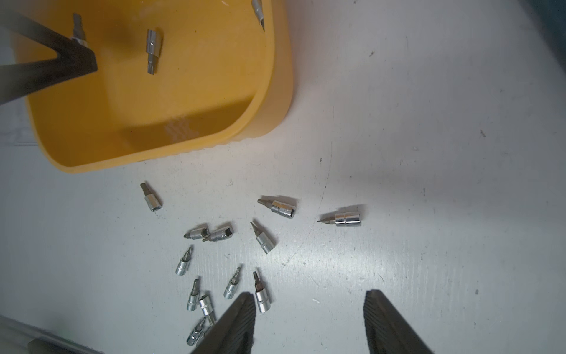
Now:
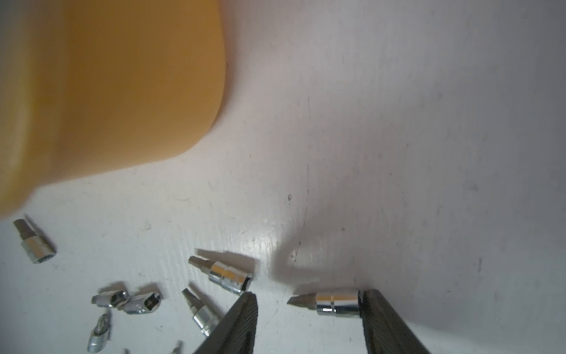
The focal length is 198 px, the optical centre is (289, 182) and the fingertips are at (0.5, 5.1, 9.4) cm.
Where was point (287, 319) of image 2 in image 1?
[315, 238]
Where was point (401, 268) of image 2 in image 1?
[382, 198]
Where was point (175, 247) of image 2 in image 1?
[247, 195]
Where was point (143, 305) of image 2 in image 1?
[224, 233]
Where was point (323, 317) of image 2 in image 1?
[339, 230]
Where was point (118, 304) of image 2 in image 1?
[204, 236]
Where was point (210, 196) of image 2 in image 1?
[274, 161]
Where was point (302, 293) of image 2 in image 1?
[325, 217]
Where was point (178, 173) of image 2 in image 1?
[256, 148]
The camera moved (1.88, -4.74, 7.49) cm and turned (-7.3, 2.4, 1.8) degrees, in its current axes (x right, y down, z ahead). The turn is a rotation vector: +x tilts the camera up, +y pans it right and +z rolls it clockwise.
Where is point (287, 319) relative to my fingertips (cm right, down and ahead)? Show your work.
Match in image 1: (315, 238)
Lens distortion: small
Corrected for the turn = (315, 238) rotated by (7.3, -2.4, -1.8) degrees = (307, 211)
Parallax in y = 211 - 319 = -108 px
Pixels from centre = 211 - 182 = 29 px
Depth = (focal length * move down - pixels from centre * move ahead) / parallax = (198 * (-4.74) - 29 * 7.49) / (-108) = (-938.52 - 217.21) / (-108) = -1155.73 / (-108) = 10.7 cm
Right of the camera ~ -0.2 cm
Down from the camera ~ 6.9 cm
Offset = (right, down, depth) - fingertips = (-0.2, 6.9, 10.7) - (0.5, 5.1, 9.4) = (-0.7, 1.8, 1.3) cm
Between the fingers? no
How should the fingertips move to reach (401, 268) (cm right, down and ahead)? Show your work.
Match in image 1: (382, 198)
Lens distortion: small
Corrected for the turn = (382, 198) rotated by (7.3, -2.4, -1.8) degrees = (372, 170)
Parallax in y = 170 - 268 = -98 px
Pixels from centre = 170 - 182 = -12 px
Depth = (focal length * move down - pixels from centre * move ahead) / parallax = (198 * (-4.74) - (-12) * 7.49) / (-98) = (-938.52 - (-89.88)) / (-98) = -848.64 / (-98) = 8.7 cm
Right of the camera ~ 4.8 cm
Down from the camera ~ 3.5 cm
Offset = (right, down, depth) - fingertips = (4.8, 3.5, 8.7) - (0.5, 5.1, 9.4) = (4.3, -1.6, -0.7) cm
Between the fingers? maybe
